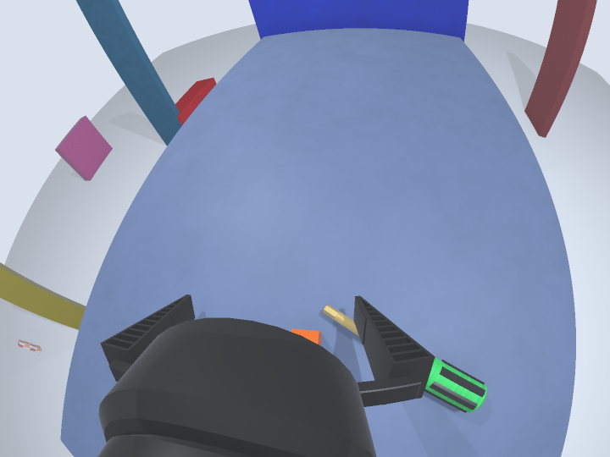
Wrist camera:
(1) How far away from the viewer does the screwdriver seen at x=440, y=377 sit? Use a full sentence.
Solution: Judging by eye, the screwdriver seen at x=440, y=377 is 0.121 meters from the camera.
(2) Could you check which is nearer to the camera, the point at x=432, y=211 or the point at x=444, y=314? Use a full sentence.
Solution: The nearer to the camera, of the point at x=432, y=211 and the point at x=444, y=314, is the point at x=444, y=314.
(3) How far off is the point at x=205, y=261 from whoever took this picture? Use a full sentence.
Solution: Relative to the camera, the point at x=205, y=261 sits at a depth of 0.219 meters.
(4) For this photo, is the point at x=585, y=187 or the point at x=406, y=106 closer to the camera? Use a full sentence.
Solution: From the camera's viewpoint, the closer of the point at x=585, y=187 and the point at x=406, y=106 is the point at x=406, y=106.
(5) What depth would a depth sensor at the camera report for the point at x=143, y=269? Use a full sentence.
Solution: In camera coordinates, the point at x=143, y=269 has a depth of 0.228 meters.
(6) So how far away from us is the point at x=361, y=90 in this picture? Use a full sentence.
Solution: From the lens, the point at x=361, y=90 is about 0.314 meters away.
